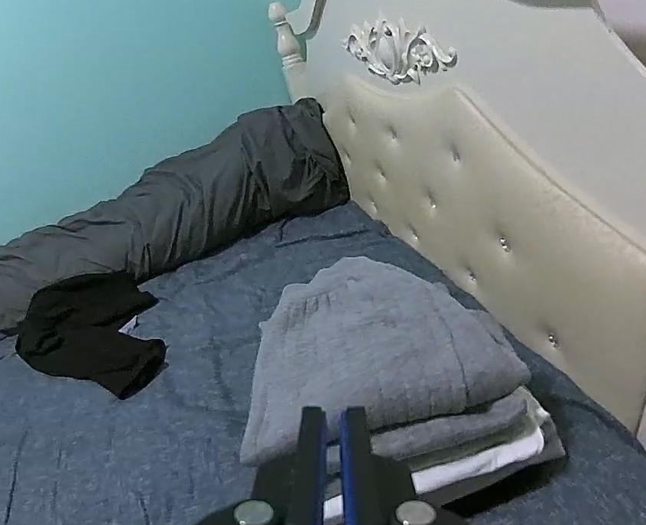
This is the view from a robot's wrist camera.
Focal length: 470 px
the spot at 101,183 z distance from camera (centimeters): 124.2
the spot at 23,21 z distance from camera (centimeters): 97.2
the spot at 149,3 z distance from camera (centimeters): 106.8
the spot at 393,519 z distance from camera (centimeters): 7.4
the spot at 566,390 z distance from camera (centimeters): 47.8
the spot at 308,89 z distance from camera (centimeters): 115.5
